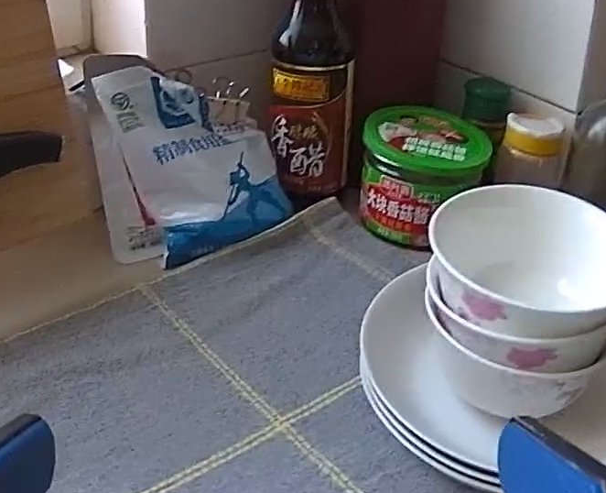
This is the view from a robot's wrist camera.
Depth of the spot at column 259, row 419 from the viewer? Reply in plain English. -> The depth of the spot at column 259, row 419 is 36.7 cm.
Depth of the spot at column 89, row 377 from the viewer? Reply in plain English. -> The depth of the spot at column 89, row 377 is 38.5 cm.
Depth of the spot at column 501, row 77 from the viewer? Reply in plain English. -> The depth of the spot at column 501, row 77 is 56.1 cm.
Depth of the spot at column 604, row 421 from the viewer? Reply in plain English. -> The depth of the spot at column 604, row 421 is 33.1 cm.
